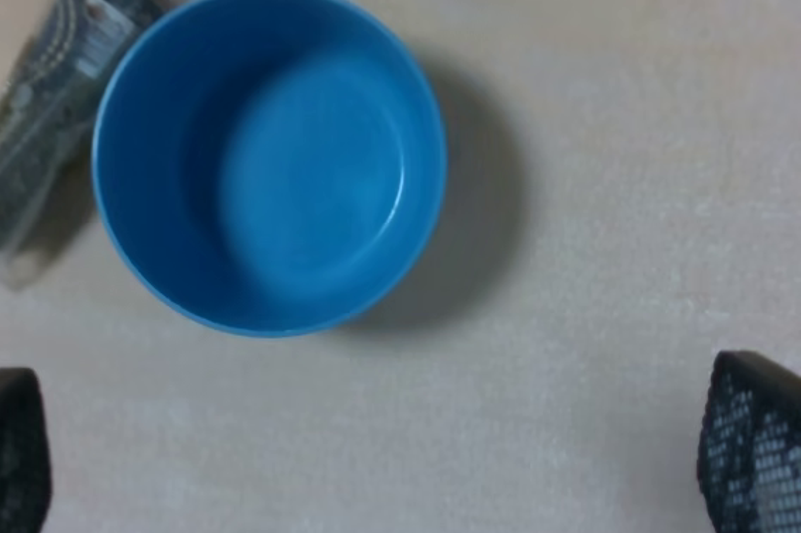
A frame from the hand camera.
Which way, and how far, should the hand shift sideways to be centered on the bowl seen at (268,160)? Left: 2.9 centimeters.
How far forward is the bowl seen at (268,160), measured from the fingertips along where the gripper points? 21.2 centimeters.
